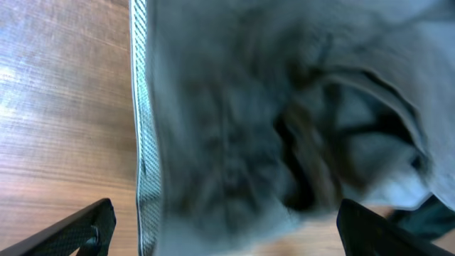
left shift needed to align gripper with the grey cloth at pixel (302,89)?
No
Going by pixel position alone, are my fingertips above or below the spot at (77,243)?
In the photo, the fingertips are above the spot at (77,243).
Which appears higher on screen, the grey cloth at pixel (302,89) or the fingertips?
In the picture, the grey cloth at pixel (302,89) appears higher than the fingertips.
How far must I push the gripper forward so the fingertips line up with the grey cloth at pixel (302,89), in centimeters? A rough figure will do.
Looks like 8 centimeters.
